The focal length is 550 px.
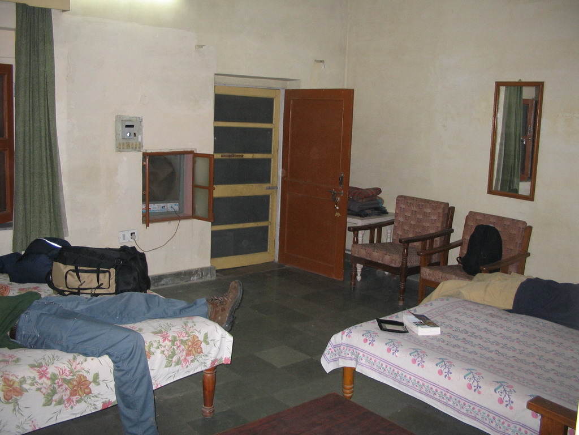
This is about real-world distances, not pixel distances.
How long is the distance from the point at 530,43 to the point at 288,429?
4.12 meters

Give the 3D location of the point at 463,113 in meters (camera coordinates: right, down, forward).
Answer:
(1.71, -1.02, 5.38)

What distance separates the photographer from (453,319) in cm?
334

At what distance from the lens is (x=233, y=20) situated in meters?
5.47

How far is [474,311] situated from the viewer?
3486 mm

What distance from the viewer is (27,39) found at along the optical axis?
4.12m

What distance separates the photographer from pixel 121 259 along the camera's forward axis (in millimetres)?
3535

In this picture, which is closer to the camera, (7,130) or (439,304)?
(439,304)

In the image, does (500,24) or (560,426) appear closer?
(560,426)

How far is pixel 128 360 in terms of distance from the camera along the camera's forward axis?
273 centimetres

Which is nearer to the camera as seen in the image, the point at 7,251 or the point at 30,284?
the point at 30,284

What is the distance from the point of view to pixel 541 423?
88.9 inches

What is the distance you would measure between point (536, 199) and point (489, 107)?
98 cm

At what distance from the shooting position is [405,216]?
566cm

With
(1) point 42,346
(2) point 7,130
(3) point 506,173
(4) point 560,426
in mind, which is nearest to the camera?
(4) point 560,426

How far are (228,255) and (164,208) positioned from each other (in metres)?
1.03

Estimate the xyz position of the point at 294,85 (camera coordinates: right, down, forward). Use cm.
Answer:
(6, -147, 611)

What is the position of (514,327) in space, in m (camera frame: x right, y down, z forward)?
(1.34, 0.66, 3.26)

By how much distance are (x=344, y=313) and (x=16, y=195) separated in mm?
2840

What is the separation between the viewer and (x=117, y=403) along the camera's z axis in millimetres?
2758

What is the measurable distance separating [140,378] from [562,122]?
3938 mm

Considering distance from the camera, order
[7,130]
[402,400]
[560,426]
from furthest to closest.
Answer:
[7,130] → [402,400] → [560,426]

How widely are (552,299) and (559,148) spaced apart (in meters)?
1.76
